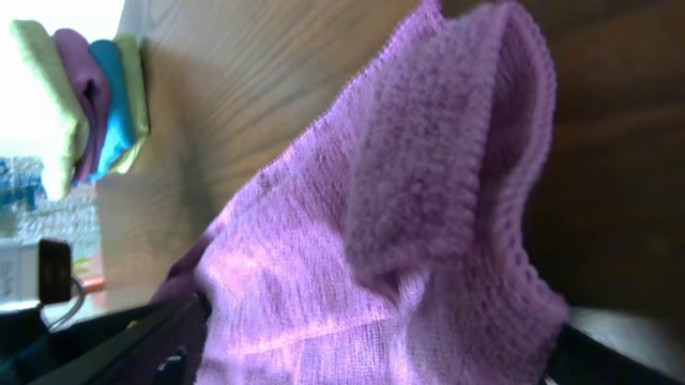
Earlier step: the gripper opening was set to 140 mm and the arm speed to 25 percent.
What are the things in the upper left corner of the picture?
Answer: Folded coloured cloths
Of the two, the point at x=430, y=318 and the point at x=193, y=208, which one is farther back?
Answer: The point at x=193, y=208 is the more distant one.
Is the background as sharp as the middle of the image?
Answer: No, the background is blurrier than the middle of the image.
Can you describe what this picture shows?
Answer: A close-up of a bunched purple cloth at a gripper above a dark wooden surface, with a row of folded coloured cloths in the background.
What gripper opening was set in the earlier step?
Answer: The gripper opening was set to 140 mm.
